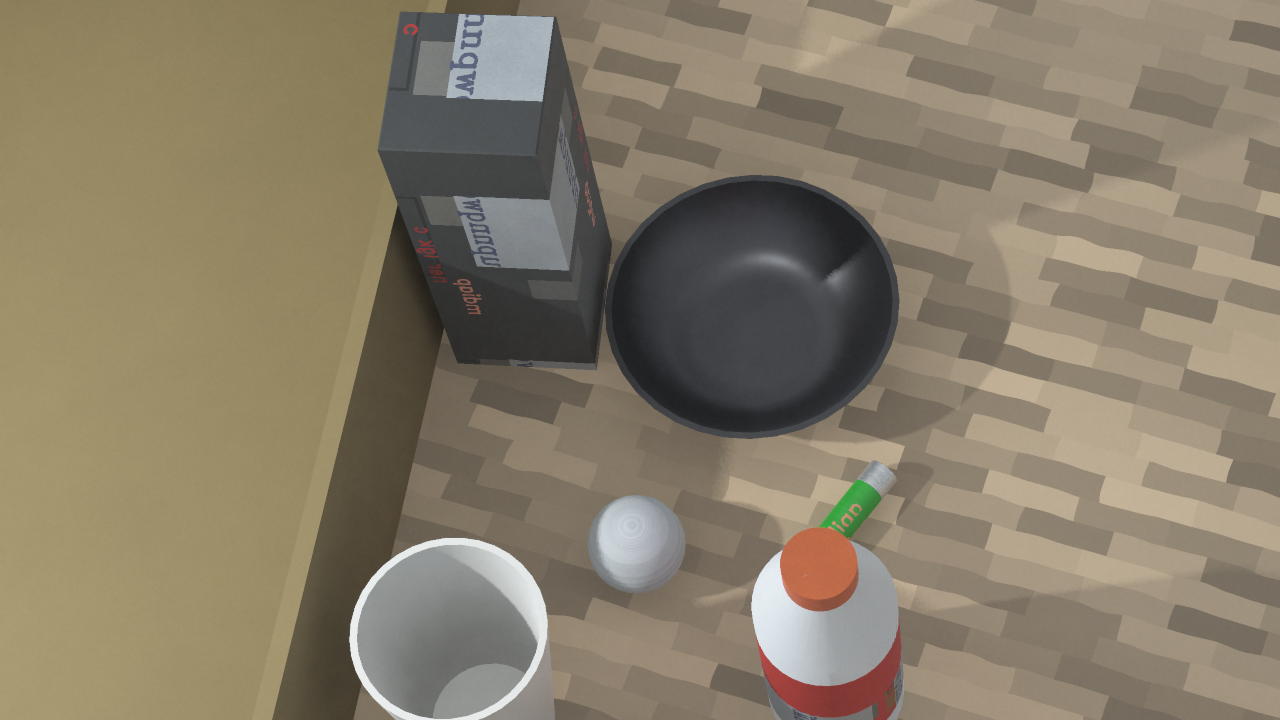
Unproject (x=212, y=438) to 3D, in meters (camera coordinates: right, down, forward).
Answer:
(-0.196, 0.036, 1.349)

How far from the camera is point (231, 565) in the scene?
1.32 m

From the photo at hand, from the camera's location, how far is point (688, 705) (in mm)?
1272

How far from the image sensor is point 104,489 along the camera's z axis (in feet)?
4.41

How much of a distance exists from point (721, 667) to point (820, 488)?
3.70 inches

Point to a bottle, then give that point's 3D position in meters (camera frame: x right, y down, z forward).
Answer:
(828,631), at (0.074, 0.106, 1.151)

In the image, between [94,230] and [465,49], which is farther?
[94,230]

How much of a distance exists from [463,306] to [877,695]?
255 mm

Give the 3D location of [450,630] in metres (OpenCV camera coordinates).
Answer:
(-0.081, 0.115, 1.254)

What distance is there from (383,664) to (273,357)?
20.7 cm

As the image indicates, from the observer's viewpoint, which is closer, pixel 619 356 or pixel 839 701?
pixel 839 701

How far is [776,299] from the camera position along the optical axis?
1.35 meters

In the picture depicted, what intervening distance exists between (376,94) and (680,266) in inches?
7.15

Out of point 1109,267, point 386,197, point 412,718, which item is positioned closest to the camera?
point 412,718

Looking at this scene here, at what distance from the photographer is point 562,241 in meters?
1.24

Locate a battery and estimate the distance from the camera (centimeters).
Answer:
[860, 499], 129.0 centimeters

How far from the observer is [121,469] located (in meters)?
1.35

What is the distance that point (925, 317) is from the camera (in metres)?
1.34

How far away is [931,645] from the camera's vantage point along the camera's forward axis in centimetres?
127.2
